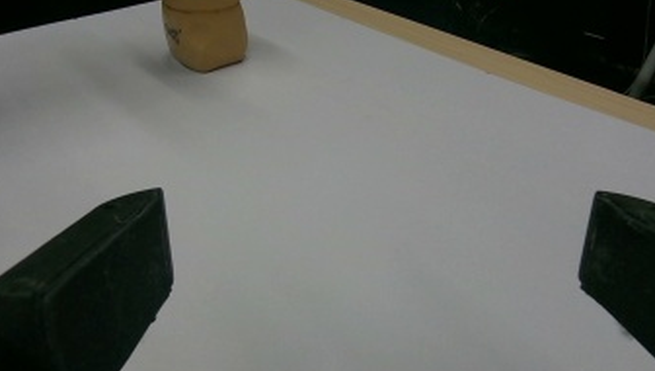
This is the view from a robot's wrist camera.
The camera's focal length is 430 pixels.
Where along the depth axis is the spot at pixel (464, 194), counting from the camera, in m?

Around 0.270 m.

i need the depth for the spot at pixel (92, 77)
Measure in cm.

Around 39.1 cm.

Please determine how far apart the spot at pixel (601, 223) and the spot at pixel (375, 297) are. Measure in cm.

Around 14.0 cm.

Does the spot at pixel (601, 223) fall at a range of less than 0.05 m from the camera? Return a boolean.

False

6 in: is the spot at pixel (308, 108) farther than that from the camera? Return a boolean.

True

